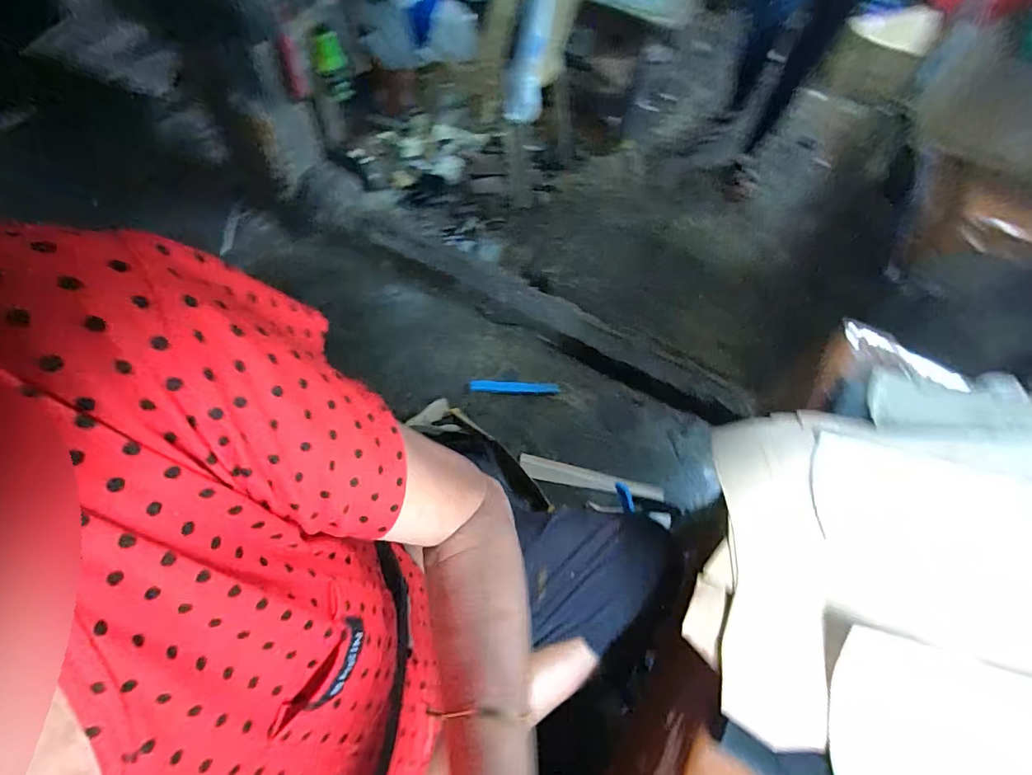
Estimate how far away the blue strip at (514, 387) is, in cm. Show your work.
Endpoints: (468, 385), (560, 390)
Actual size ≈ 21.9 cm
Apparent size = √((560 − 468)² + (390 − 385)²) = 92 px
Focal length ≈ 480 px
Depth = focal length × actual size ÷ apparent size = 480 × 21.9 ÷ 92 = 114.3 cm
